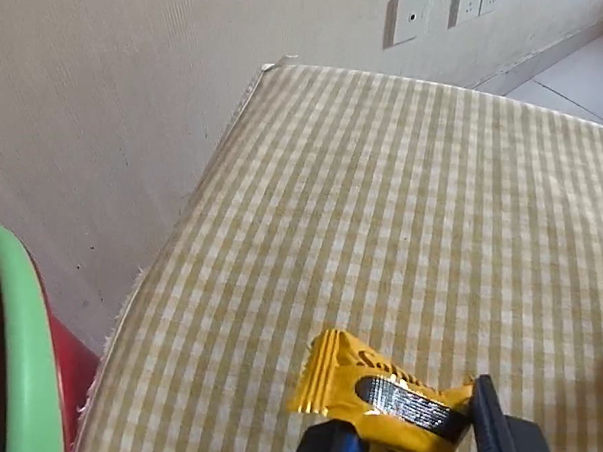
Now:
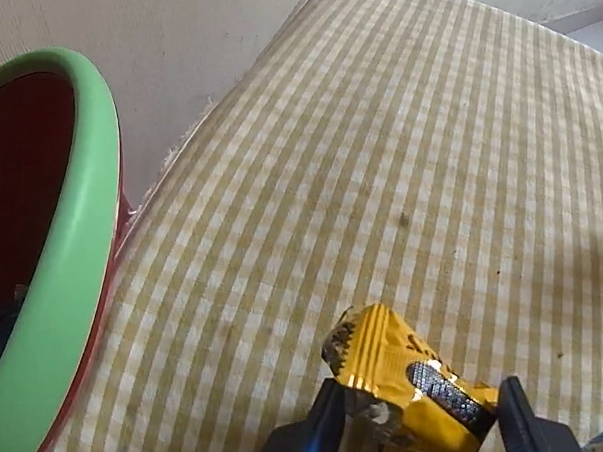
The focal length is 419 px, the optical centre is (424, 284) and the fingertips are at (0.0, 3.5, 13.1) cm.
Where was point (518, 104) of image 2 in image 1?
[471, 222]
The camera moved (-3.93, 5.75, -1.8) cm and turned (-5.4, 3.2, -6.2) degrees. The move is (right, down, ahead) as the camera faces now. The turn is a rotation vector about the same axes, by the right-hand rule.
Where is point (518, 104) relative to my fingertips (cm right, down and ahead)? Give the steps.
Same point in image 1: (471, 222)
Lens distortion: too large to triangulate
Depth by eye ≈ 22.9 cm
Right of the camera ≈ 5.6 cm
Down from the camera ≈ -10.7 cm
Offset = (right, down, depth) − fingertips = (5.6, -10.7, 22.9) − (0.0, 3.5, 13.1) = (5.6, -14.2, 9.8) cm
Between the fingers? no
